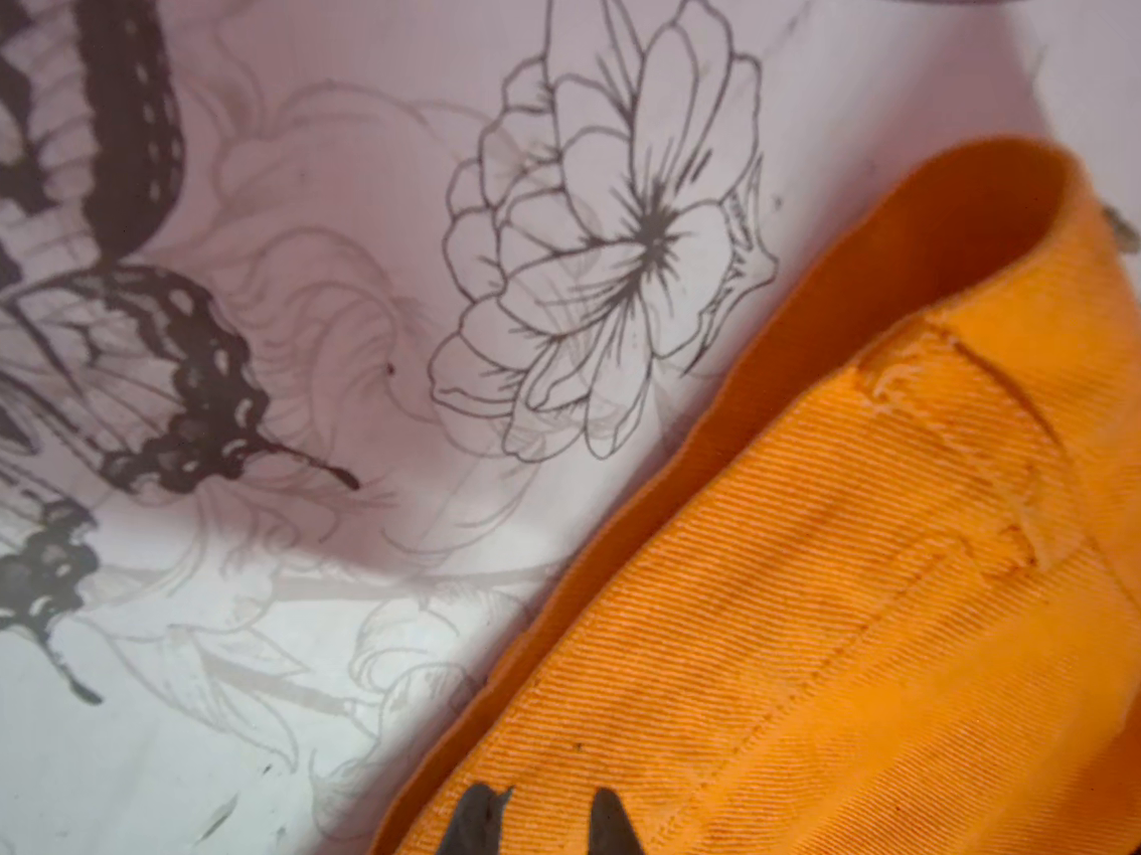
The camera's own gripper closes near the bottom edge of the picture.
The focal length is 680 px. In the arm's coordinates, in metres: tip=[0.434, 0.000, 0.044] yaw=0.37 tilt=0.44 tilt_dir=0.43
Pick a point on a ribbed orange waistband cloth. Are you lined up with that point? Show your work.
Ribbed orange waistband cloth: at (883, 662)
Going straight down, the gripper lands at: (493, 715)
Error right in the image ≈ 0.071 m
Error up in the image ≈ -0.002 m
Image right, in the arm's axes = (cos(yaw), sin(yaw)) = (cos(0.37), sin(0.37)) = (0.932, 0.362)
Image up, in the arm's axes = (-sin(yaw), cos(yaw)) = (-0.362, 0.932)
Move = error right · image right + error up · image up = 0.071 · (0.932, 0.362) + (-0.002) · (-0.362, 0.932) = (0.067, 0.024) m
Goal = tip + move = (0.434, 0.000) + (0.067, 0.024) = (0.501, 0.024) m
Distance to move = √(0.067² + 0.024²) = 0.071 m
Lined up (within 0.02 m)? 0.071 ≥ 0.02, so no
